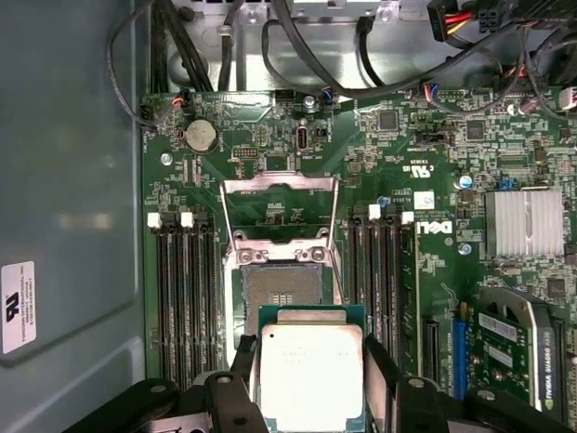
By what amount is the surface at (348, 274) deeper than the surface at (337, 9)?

Just about 0.070 m.

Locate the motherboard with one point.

(364, 149)

